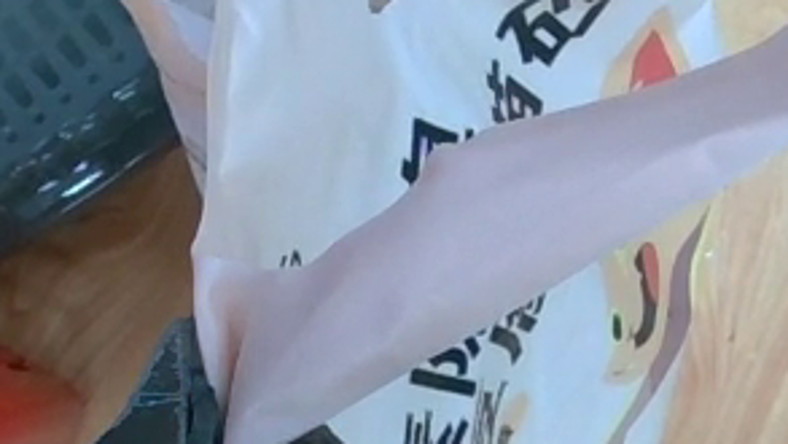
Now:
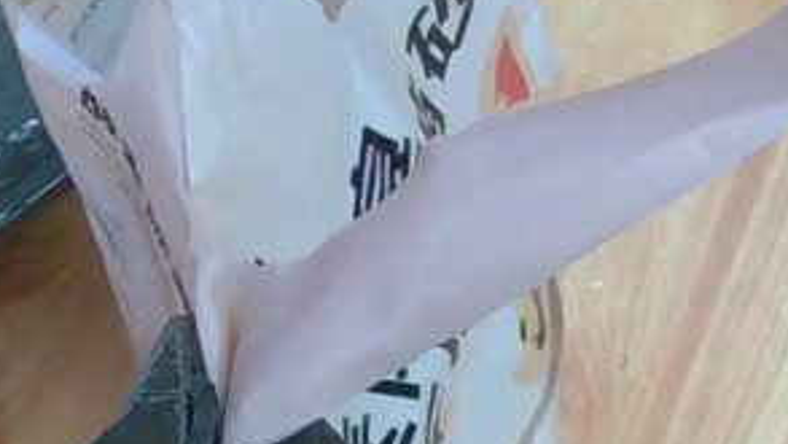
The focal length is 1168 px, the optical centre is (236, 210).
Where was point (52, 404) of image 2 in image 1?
[140, 357]
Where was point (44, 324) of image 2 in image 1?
[132, 274]
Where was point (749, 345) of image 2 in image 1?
out of view
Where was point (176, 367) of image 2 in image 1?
on the gripper
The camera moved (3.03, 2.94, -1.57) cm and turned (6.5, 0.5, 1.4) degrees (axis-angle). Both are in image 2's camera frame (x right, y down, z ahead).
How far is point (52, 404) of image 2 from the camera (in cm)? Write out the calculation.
Match in image 1: (140, 357)
Lens distortion: small
Without the rotation = (140, 357) rotated by (-6.5, -0.5, -1.4) degrees = (133, 497)
Shift in y = 497 - 404 = 93 px
Pixels from centre = 497 - 210 = 287 px
Depth = (focal length × move down - pixels from centre × move ahead) / shift = (1168 × 2.94 - 287 × (-1.57)) / 93 = (3433.92 - (-450.59)) / 93 = 3884.51 / 93 = 41.8 cm
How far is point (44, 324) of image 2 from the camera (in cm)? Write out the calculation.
Match in image 1: (132, 274)
Lens distortion: small
Without the rotation = (132, 274) rotated by (-6.5, -0.5, -1.4) degrees = (124, 411)
Shift in y = 411 - 324 = 87 px
Pixels from centre = 411 - 210 = 201 px
Depth = (focal length × move down - pixels from centre × move ahead) / shift = (1168 × 2.94 - 201 × (-1.57)) / 87 = (3433.92 - (-315.57)) / 87 = 3749.49 / 87 = 43.1 cm
